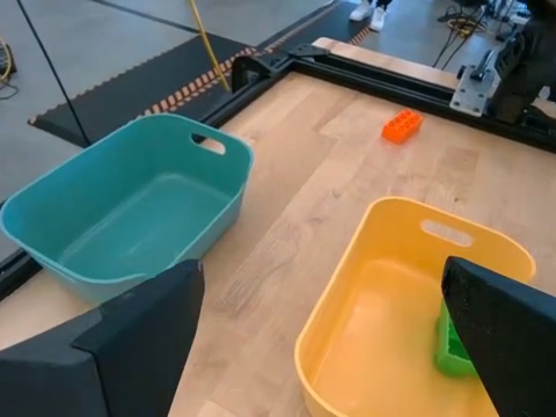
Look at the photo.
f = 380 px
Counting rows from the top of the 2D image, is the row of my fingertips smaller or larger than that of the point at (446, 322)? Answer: The row number is smaller for the fingertips.
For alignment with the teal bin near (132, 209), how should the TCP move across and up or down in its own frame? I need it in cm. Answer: In the gripper frame, pointing the fingers straight at the teal bin near (132, 209) calls for a shift of 18.4 cm left and 8.3 cm down.
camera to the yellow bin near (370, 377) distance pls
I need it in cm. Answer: It's roughly 30.5 cm from the lens.
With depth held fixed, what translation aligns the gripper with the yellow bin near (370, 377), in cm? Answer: 5.5 cm right and 17.5 cm down, then it's aligned.
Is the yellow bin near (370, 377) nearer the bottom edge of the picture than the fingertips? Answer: Yes.
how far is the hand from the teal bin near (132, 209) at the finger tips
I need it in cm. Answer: 35.6 cm away.
